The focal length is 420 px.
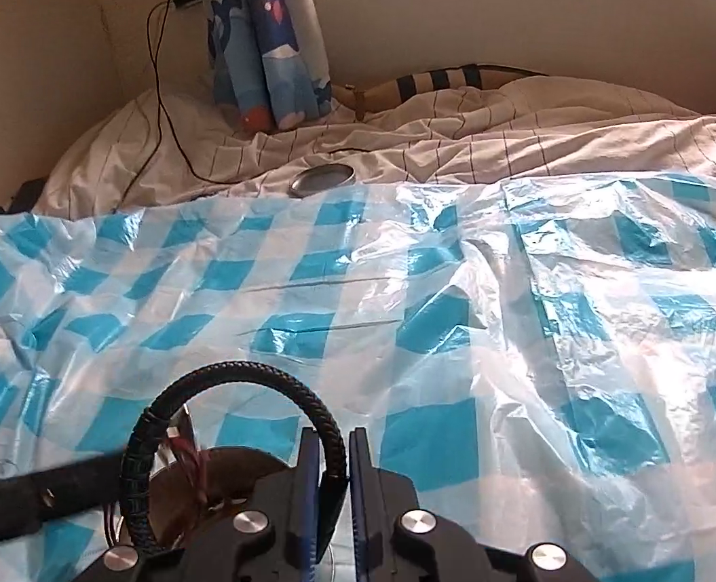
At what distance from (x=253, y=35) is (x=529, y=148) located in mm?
552

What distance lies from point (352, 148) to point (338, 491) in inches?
26.19

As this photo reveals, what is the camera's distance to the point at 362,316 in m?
0.33

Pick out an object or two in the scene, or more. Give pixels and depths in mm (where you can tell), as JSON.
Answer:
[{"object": "black braided ring-shaped bracelet", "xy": [234, 374]}, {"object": "crinkled blue-and-white checked plastic sheet", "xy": [569, 319], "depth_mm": 280}]

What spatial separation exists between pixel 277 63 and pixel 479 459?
776mm

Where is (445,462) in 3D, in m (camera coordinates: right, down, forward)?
(0.047, 0.089, 0.204)

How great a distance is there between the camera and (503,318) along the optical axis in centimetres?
29.9

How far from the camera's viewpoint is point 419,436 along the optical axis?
225 millimetres

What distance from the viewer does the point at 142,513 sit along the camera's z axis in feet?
0.33

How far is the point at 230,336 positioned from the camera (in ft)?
1.07

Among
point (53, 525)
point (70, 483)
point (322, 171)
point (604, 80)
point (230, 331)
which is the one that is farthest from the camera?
point (604, 80)

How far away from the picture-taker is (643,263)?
33.0 centimetres

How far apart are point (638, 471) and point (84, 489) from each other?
246mm

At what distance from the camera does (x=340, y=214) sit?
1.652 ft

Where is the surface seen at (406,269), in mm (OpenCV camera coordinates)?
(45, -20, 387)

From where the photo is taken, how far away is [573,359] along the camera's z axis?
0.813ft

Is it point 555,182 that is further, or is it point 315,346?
point 555,182

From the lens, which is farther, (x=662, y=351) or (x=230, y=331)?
(x=230, y=331)
